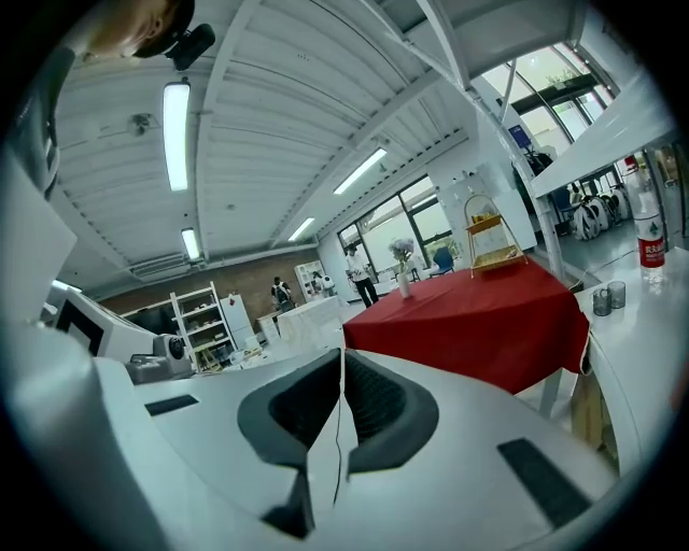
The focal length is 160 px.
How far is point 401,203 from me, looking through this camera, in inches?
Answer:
Roughly 156 inches
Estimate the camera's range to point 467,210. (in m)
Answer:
Roughly 2.44 metres
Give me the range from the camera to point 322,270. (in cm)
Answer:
Roughly 562 centimetres
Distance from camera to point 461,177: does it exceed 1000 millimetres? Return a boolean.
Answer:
True
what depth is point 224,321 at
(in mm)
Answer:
Roughly 3232 millimetres
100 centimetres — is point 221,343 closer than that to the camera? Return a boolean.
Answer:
False
